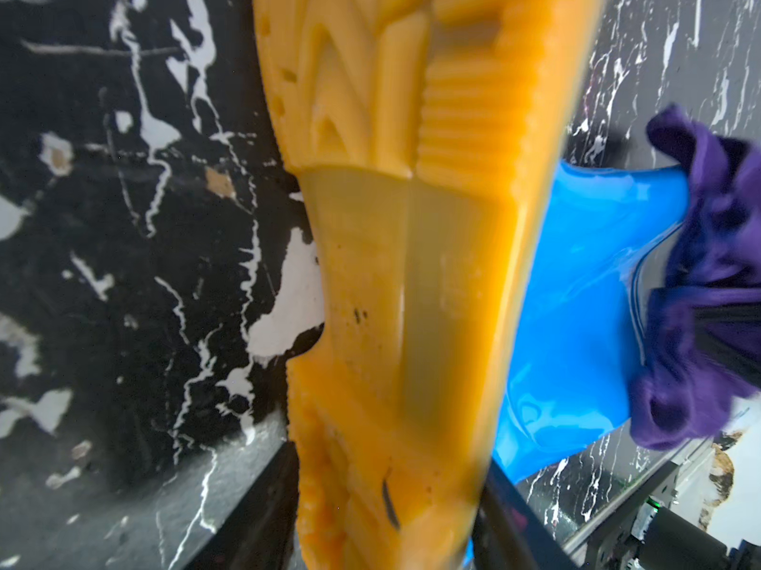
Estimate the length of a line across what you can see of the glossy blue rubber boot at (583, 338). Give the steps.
Actual size ≈ 14.6 cm
Edge pixels: (553, 462), (625, 171)
Size in pixels = √((625 - 553)² + (462 - 171)²) = 300 px
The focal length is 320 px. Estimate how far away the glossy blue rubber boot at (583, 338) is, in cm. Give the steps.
Depth = focal length · actual size / size in pixels = 320 · 14.6 / 300 = 15.6 cm
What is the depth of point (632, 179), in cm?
15.5
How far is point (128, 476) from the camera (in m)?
0.09
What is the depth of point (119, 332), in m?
0.08
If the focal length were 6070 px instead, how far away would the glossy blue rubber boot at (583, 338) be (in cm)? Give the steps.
Depth = focal length · actual size / size in pixels = 6070 · 14.6 / 300 = 295.4 cm
